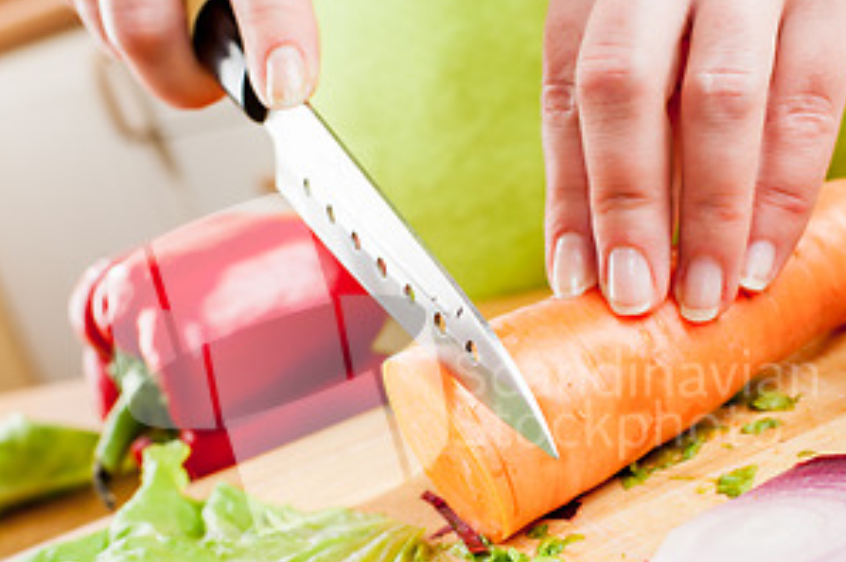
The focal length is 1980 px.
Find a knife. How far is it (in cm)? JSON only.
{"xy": [361, 222], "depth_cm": 43.2}
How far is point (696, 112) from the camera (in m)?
0.427
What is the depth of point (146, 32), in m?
0.472
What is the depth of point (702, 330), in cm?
45.5
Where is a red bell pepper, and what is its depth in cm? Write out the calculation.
Position in the image: (225, 339)
Opposite edges: (86, 361), (384, 316)
Size in the image = sqrt((384 - 86)^2 + (361 - 316)^2) = 301 px
Actual size ≈ 8.8 cm
Distance from the camera = focal length * actual size / size in the image = 1980 * 8.8 / 301 = 57.9 cm
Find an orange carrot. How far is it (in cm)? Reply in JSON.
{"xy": [634, 367], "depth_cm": 44.8}
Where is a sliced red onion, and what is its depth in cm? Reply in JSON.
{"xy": [824, 554], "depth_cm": 35.5}
